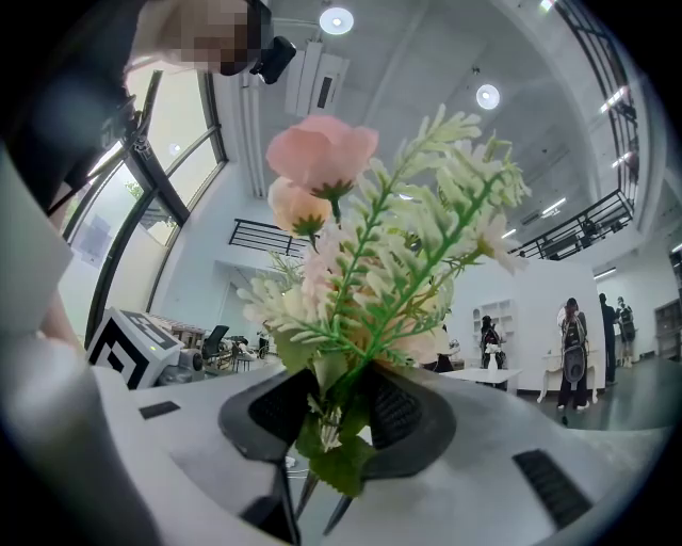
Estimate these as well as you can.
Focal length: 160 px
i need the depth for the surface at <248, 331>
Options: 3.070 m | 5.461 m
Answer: 5.461 m
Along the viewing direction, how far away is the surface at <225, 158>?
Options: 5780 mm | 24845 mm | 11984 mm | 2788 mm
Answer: 2788 mm
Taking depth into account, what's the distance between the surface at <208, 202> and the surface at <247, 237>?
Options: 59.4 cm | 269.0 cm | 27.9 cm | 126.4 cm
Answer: 126.4 cm
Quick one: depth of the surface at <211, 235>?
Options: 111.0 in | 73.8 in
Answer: 111.0 in
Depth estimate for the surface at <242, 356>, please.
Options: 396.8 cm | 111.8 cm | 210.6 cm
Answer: 396.8 cm
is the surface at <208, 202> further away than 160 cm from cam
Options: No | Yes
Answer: Yes
